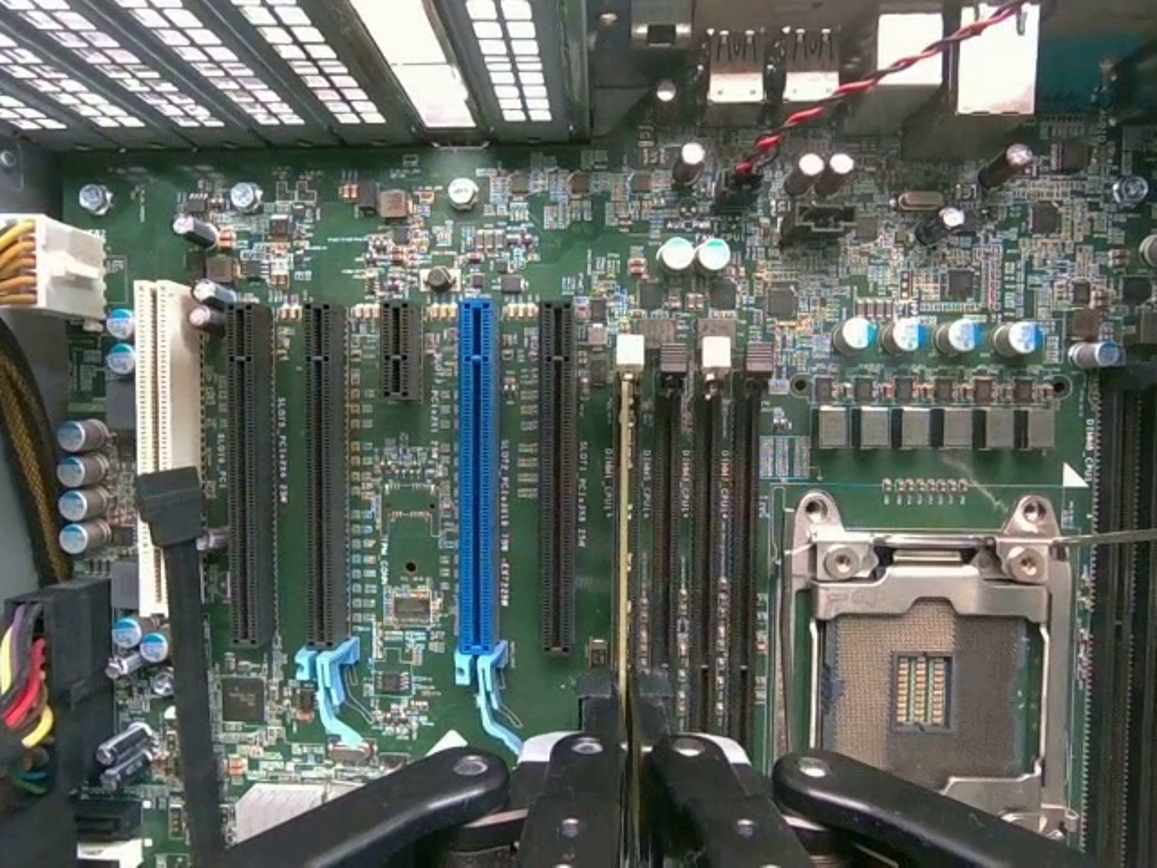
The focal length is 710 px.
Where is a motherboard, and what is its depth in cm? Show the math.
Location: (532, 420)
Edges: (106, 500), (1096, 474)
Size in the image = √((1096 - 106)² + (500 - 474)²) = 990 px
Physical size ≈ 26.4 cm
Depth = focal length × physical size / size in the image = 710 × 26.4 / 990 = 18.9 cm
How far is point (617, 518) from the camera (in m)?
0.186
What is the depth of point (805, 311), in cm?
18.4
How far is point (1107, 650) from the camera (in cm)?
17.8
